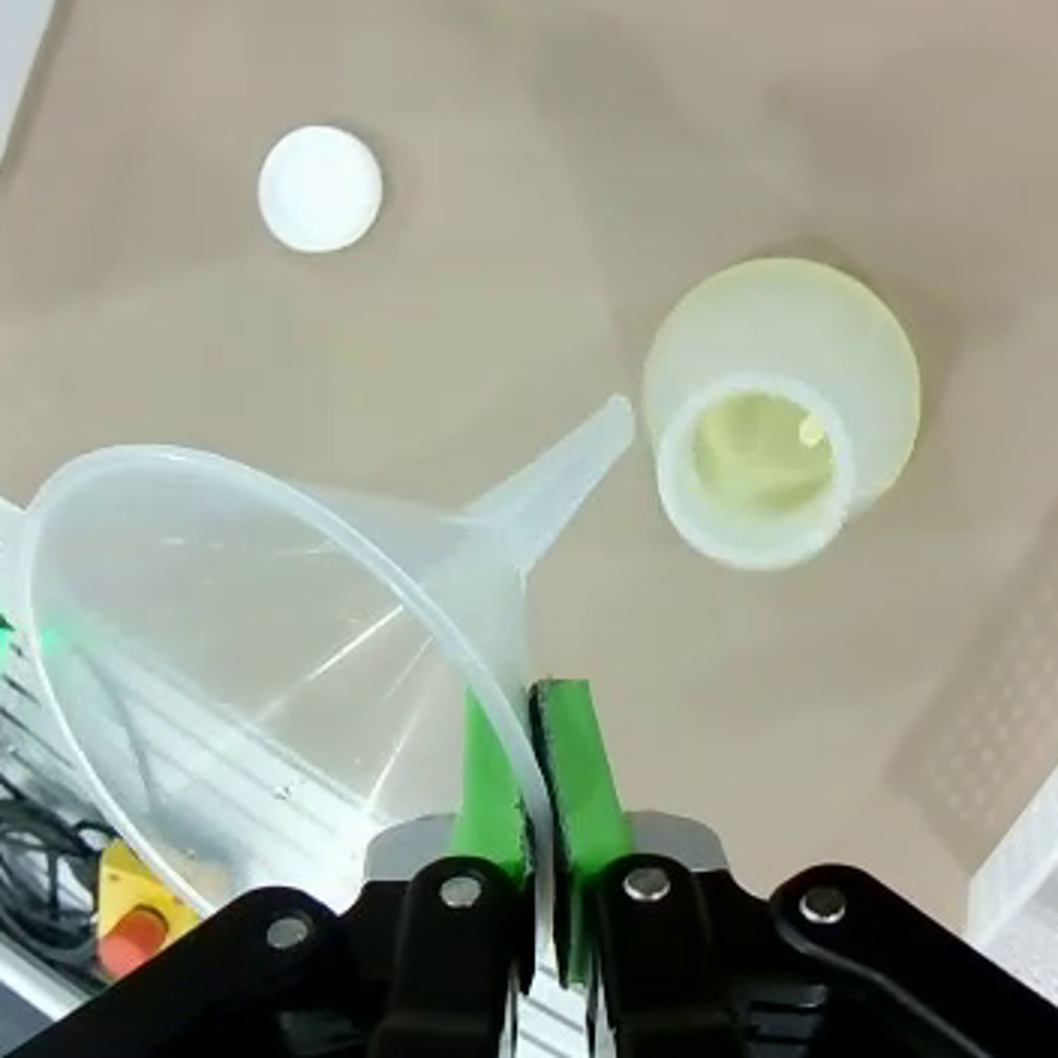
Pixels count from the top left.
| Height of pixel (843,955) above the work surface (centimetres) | 33 |
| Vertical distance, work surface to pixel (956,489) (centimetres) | 0 |
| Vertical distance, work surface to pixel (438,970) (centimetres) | 35 |
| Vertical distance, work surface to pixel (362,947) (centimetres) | 34 |
